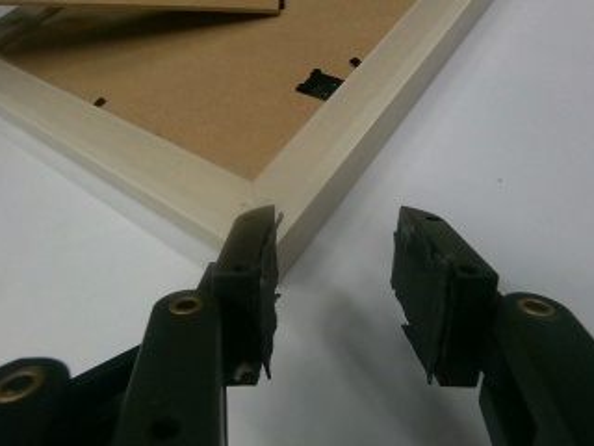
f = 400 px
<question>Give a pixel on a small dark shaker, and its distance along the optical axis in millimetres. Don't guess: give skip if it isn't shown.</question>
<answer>skip</answer>
